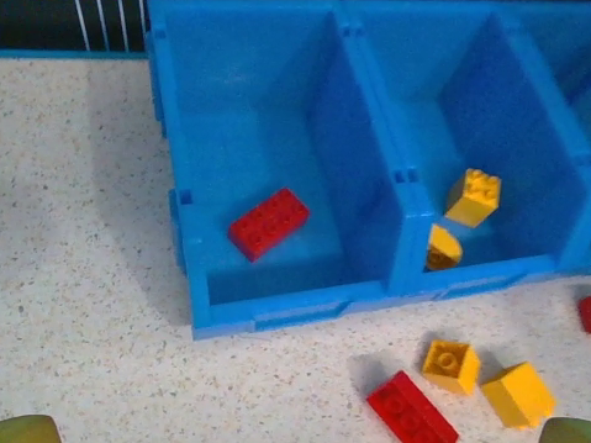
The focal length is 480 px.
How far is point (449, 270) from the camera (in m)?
0.368
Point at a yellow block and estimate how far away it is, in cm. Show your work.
Position in the image: (517, 394)
Endpoints: (496, 414), (544, 382)
Span in the image = √((544 - 496)² + (414 - 382)²) = 58 px
Physical span ≈ 4.5 cm
Distance from the camera = focal length × physical span / span in the image = 480 × 4.5 / 58 = 37.2 cm
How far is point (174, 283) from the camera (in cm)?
38.2
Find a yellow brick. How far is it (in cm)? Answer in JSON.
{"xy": [473, 198], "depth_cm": 41.9}
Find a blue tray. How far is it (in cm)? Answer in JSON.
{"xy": [290, 311], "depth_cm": 33.7}
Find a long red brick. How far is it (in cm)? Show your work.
Position in the image: (412, 416)
Endpoints: (395, 434), (432, 403)
Span in the image = √((432 - 395)² + (434 - 403)²) = 48 px
Physical span ≈ 3.6 cm
Distance from the camera = focal length × physical span / span in the image = 480 × 3.6 / 48 = 36.0 cm
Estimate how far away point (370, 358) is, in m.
0.387
